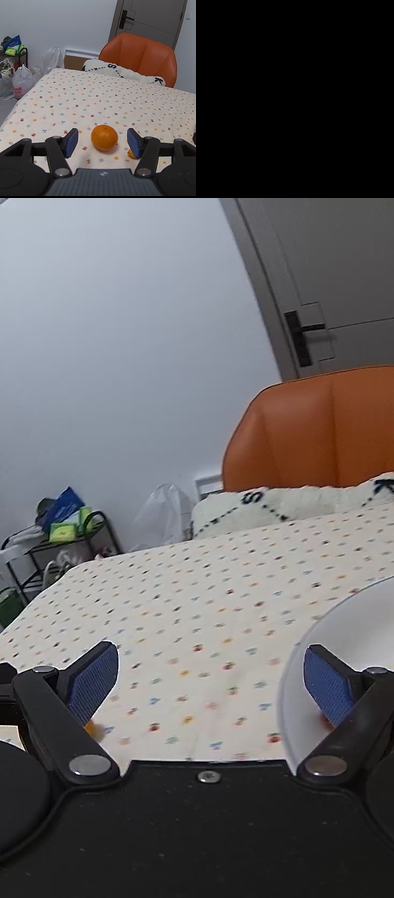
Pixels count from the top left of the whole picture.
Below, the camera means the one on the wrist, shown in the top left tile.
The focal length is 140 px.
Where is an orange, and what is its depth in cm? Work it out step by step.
Position in the image: (104, 137)
Edges: (90, 138), (118, 138)
Size in pixels = 118 − 90 = 28 px
Physical size ≈ 4.1 cm
Depth = focal length × physical size ÷ size in pixels = 140 × 4.1 ÷ 28 = 20.5 cm
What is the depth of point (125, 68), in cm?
77.1
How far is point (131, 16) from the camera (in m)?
1.403
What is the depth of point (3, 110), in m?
1.179
